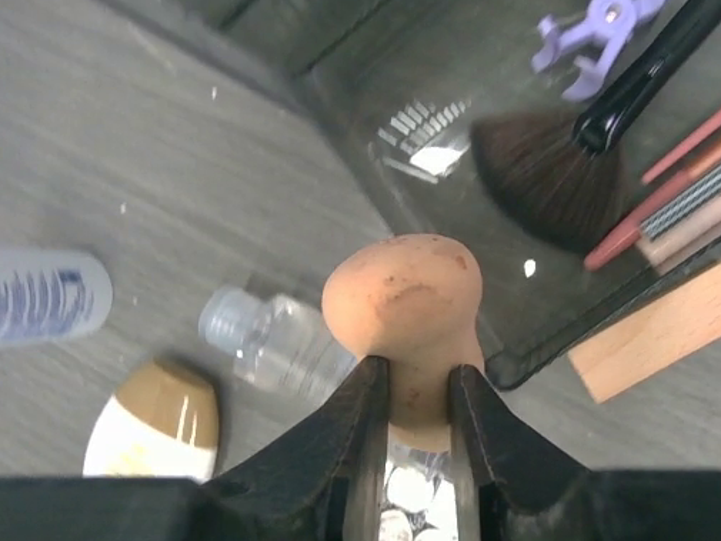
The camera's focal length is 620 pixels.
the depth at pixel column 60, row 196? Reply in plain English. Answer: The z-distance from the camera to pixel column 60, row 196 is 33 centimeters.
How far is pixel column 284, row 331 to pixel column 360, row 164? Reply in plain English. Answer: Pixel column 284, row 331 and pixel column 360, row 164 are 8 centimeters apart.
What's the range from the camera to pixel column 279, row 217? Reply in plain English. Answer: Pixel column 279, row 217 lies at roughly 29 centimeters from the camera.
